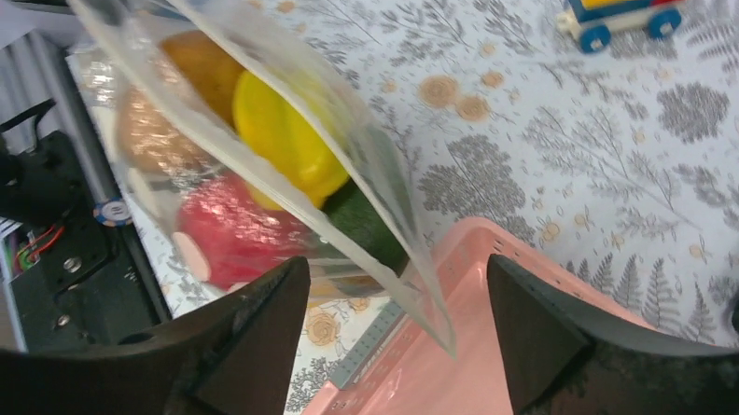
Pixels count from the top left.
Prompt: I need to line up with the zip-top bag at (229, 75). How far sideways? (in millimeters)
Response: 83 mm left.

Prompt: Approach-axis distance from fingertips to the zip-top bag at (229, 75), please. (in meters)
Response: 0.097 m.

